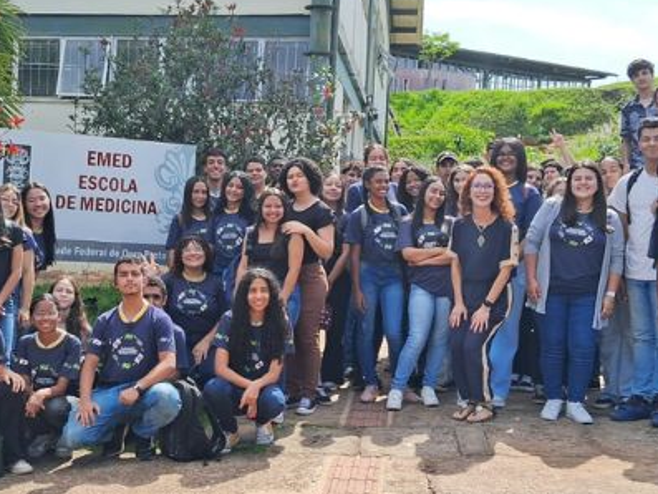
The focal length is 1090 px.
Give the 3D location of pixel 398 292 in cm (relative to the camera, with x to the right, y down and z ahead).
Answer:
(47, 31, 756)

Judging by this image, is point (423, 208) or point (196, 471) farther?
point (423, 208)

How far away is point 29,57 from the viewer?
46.8 feet

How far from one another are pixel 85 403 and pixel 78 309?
0.91m

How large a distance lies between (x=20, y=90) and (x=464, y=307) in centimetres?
904

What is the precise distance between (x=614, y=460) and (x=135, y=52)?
279 inches

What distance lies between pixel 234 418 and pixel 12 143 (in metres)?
4.06

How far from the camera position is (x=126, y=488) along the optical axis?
5639mm

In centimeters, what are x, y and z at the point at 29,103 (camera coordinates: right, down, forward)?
(-400, -192, 1427)

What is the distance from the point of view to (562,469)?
5.97 meters

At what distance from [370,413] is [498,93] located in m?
41.6

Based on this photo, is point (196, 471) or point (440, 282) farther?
point (440, 282)

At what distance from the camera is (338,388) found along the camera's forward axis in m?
7.92

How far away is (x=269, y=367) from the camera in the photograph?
6.43 m

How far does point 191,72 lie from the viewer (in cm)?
1082

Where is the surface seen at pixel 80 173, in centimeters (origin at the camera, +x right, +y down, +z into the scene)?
(-219, -65, 950)

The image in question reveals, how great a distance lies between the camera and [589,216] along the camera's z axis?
7.06 metres

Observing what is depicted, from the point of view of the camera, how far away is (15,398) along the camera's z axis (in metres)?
5.99

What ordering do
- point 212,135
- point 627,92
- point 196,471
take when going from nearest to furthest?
point 196,471
point 212,135
point 627,92

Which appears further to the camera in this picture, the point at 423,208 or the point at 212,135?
the point at 212,135

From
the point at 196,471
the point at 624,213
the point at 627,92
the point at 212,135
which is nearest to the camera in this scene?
the point at 196,471

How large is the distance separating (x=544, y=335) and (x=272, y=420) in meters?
1.87

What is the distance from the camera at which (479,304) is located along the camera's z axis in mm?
7173
